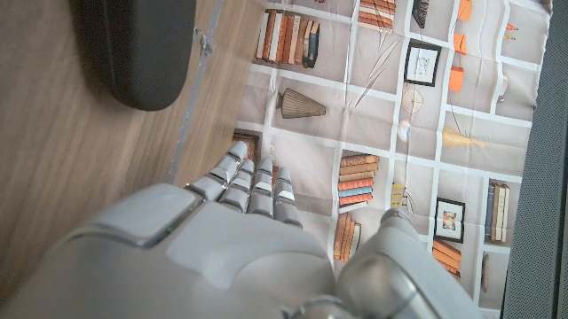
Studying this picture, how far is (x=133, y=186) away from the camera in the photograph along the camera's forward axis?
0.547 feet

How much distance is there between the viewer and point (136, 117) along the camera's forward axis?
5.94 inches

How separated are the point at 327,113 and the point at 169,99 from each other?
17.58 inches

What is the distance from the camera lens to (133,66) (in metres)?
0.106

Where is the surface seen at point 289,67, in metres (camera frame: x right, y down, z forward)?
(0.006, -0.244, 0.526)

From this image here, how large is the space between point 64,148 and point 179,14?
0.095 m

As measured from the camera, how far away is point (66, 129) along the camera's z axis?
0.340 feet

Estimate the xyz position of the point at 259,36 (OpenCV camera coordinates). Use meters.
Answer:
(-0.075, -0.319, 0.525)

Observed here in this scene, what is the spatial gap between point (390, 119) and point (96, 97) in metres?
0.595

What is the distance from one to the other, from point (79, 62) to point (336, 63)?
0.541m

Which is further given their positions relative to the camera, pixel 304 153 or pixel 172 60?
pixel 304 153

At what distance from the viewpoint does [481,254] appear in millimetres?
575

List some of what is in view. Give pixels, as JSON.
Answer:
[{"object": "dark glasses case", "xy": [138, 48]}]

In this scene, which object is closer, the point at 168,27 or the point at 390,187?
the point at 168,27

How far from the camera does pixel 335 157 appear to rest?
53.4 centimetres

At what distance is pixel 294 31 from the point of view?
20.89 inches

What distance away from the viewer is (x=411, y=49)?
1.829ft

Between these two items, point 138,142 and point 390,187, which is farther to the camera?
point 390,187
